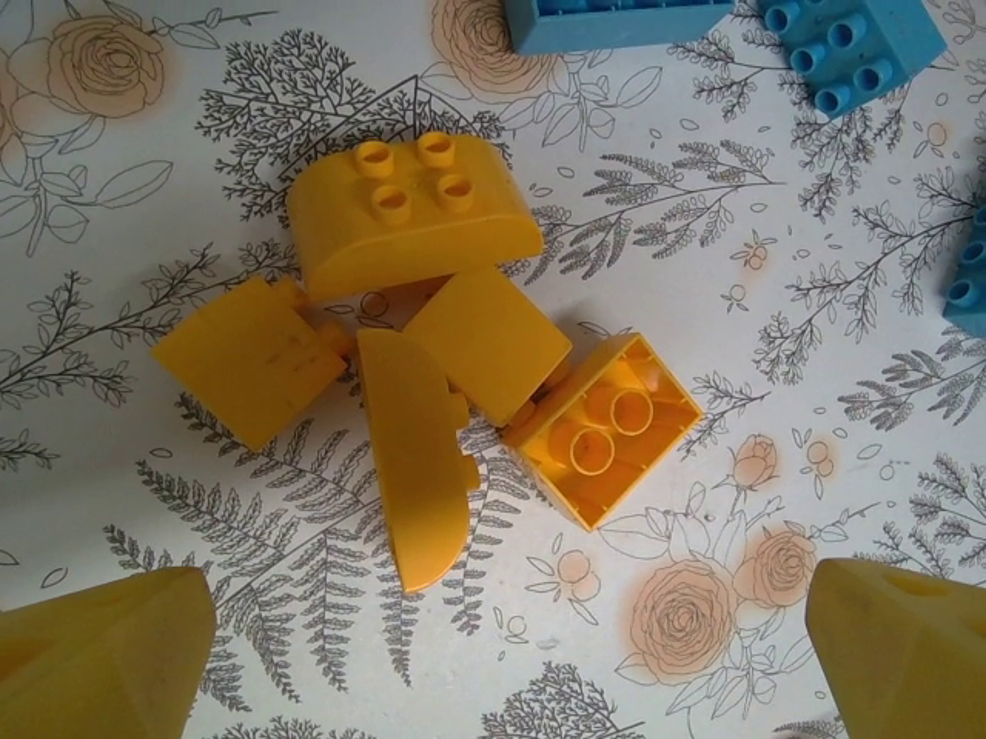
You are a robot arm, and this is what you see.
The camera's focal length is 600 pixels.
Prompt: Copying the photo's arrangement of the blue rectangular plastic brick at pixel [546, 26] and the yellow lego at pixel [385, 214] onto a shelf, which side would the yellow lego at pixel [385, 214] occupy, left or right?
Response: left

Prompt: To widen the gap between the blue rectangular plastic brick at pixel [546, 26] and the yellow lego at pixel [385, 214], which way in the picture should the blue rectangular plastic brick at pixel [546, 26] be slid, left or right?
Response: right

